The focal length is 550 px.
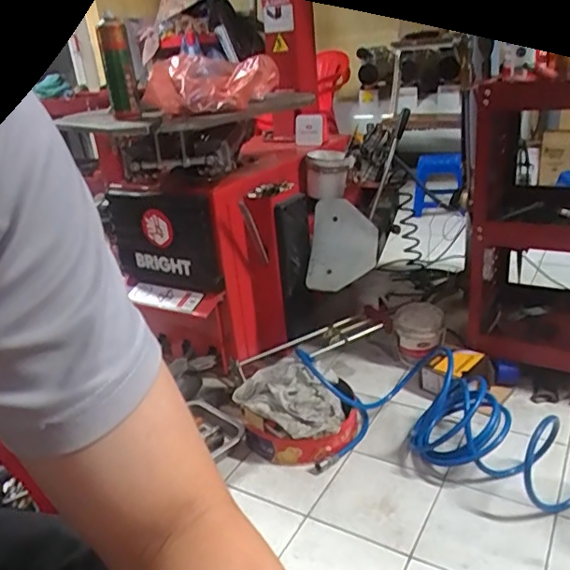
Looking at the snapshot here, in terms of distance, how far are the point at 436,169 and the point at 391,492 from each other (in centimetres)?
137.7

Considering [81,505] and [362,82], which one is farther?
[362,82]

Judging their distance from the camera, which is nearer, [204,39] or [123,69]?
[123,69]

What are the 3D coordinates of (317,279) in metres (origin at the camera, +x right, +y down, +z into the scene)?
(0.077, -0.012, 1.313)

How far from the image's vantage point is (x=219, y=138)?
1163 millimetres

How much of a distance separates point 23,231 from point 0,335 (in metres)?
0.04

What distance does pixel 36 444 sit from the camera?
252 millimetres

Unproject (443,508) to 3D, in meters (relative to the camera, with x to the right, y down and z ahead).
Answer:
(0.290, 0.410, 1.009)

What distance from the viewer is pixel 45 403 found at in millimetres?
243

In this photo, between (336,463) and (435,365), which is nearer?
(336,463)

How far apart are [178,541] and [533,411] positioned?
43.47 inches

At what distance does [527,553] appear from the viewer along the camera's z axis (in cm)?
90.5

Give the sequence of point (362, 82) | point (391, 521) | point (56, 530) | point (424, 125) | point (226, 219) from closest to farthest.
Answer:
point (56, 530) → point (391, 521) → point (226, 219) → point (424, 125) → point (362, 82)

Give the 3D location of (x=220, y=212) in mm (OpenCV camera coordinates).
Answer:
(-144, -163, 1237)

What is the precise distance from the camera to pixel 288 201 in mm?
1277

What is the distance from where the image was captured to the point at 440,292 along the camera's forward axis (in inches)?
65.02

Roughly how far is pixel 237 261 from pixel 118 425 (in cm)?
103.0

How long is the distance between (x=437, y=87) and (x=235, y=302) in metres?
1.44

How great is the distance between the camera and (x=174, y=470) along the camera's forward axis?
28.2 cm

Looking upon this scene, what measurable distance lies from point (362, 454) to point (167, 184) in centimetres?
71.5

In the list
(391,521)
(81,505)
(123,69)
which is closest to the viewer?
(81,505)

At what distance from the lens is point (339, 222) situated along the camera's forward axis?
1.32 m

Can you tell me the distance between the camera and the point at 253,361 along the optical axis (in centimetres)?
143.8
